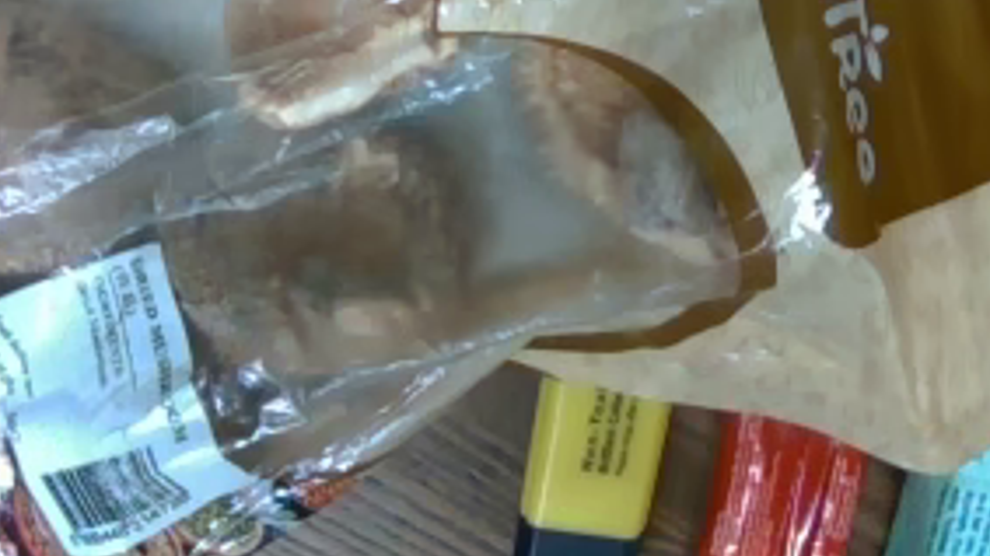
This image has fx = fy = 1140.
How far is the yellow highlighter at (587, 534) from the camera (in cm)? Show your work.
Actual span ≈ 2.4 cm
Endpoints: (518, 523), (639, 543)
Apparent span = √((639 − 518)² + (543 − 523)²) = 123 px
Distance = focal length × actual span / apparent span = 1140 × 2.4 / 123 = 22.2 cm
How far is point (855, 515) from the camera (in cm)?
23.8
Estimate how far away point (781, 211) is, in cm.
16.6
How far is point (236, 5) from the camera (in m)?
0.168
